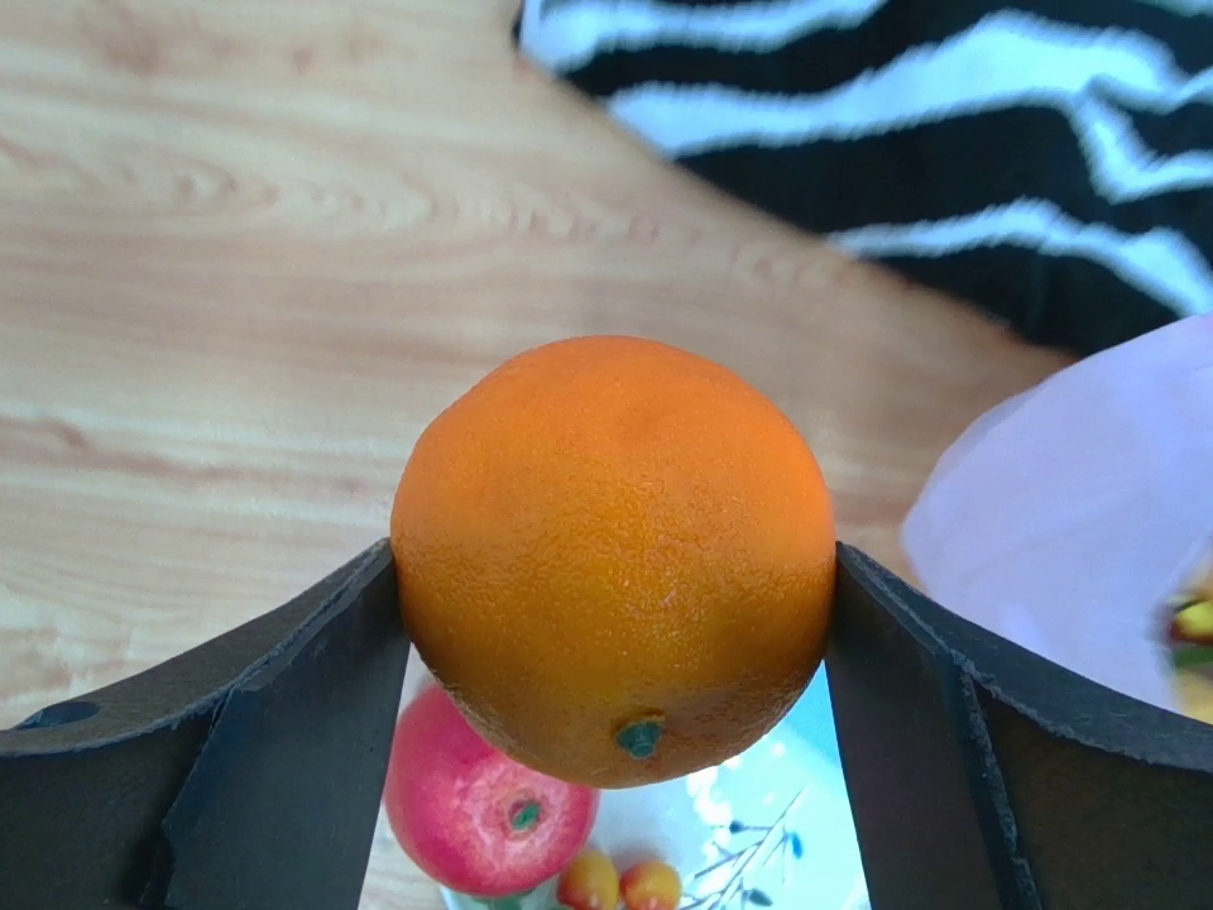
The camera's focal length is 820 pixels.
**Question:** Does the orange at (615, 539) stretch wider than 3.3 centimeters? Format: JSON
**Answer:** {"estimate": true}

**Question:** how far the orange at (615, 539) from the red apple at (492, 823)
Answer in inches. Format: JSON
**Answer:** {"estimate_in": 7.4}

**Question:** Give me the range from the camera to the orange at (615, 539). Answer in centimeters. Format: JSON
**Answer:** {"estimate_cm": 11.0}

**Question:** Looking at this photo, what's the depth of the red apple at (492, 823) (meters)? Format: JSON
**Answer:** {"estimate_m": 0.261}

